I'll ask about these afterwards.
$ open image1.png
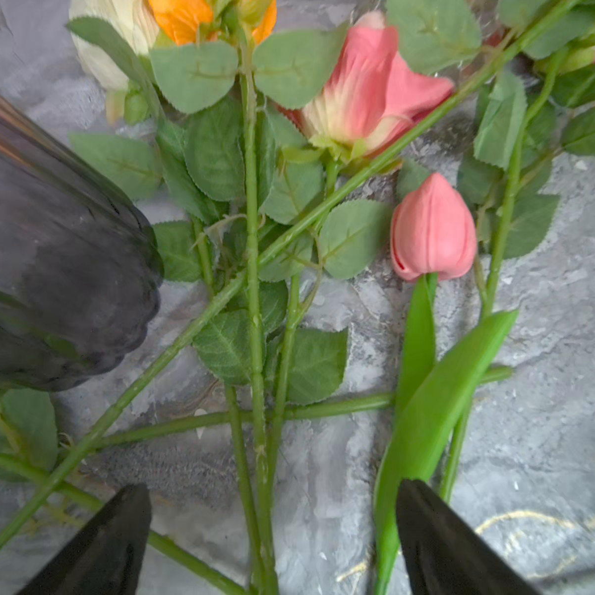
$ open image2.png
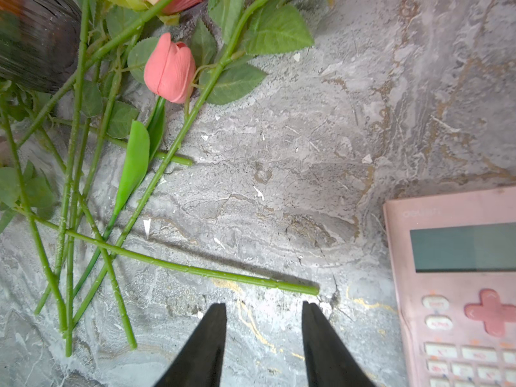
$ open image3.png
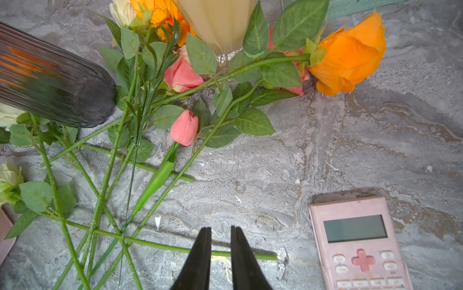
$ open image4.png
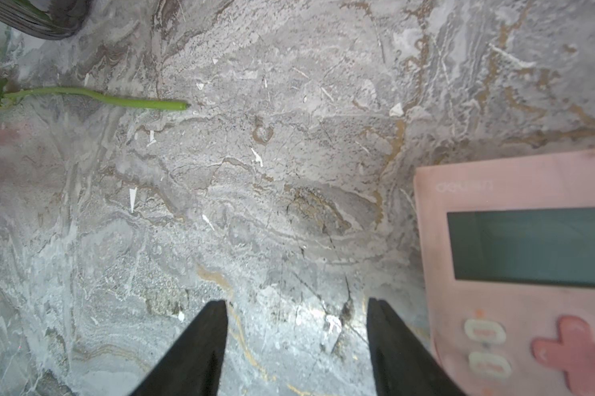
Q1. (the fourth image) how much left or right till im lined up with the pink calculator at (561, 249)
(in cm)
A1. I'd say 8.5 centimetres right.

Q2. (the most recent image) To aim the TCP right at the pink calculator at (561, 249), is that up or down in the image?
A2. The answer is up.

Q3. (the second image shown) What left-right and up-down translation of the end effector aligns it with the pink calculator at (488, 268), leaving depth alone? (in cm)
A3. Approximately 11.6 centimetres right and 0.3 centimetres up.

